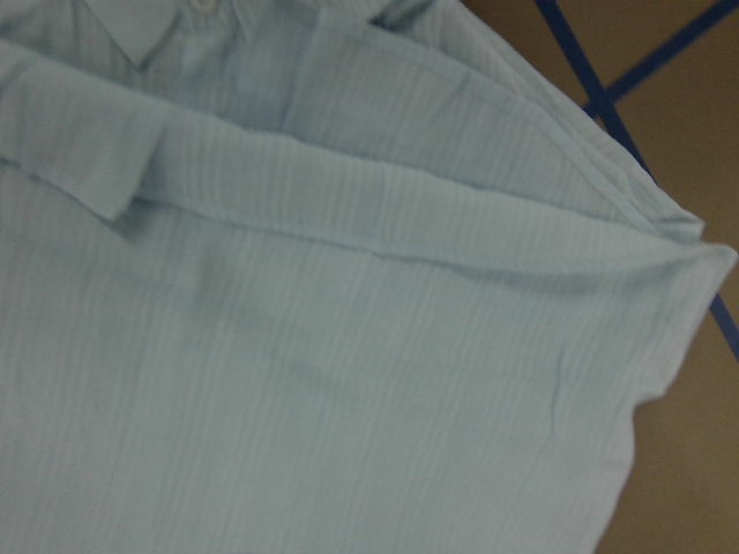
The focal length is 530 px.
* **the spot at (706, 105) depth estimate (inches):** 11.9
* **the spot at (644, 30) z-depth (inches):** 11.5
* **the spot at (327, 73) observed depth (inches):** 10.2
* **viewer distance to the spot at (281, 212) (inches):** 10.4
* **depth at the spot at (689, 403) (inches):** 12.9
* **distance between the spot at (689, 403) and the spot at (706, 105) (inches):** 7.0
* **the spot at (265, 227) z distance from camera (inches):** 10.5
